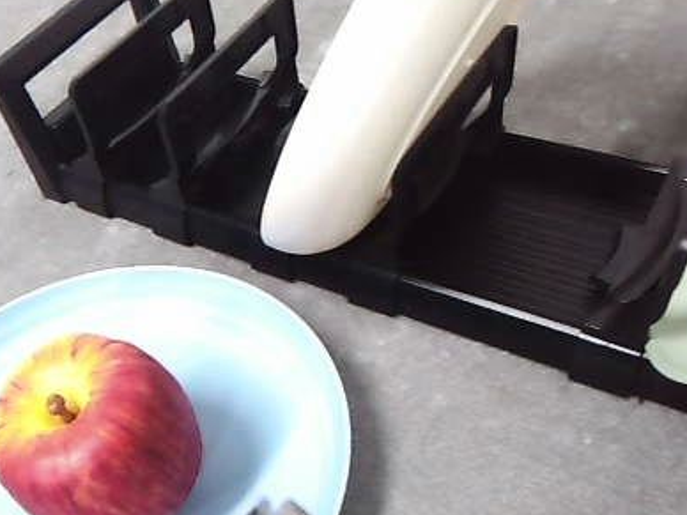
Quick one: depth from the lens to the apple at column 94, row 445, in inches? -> 10.0 in
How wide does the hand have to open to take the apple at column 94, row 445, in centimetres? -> 7.4 cm
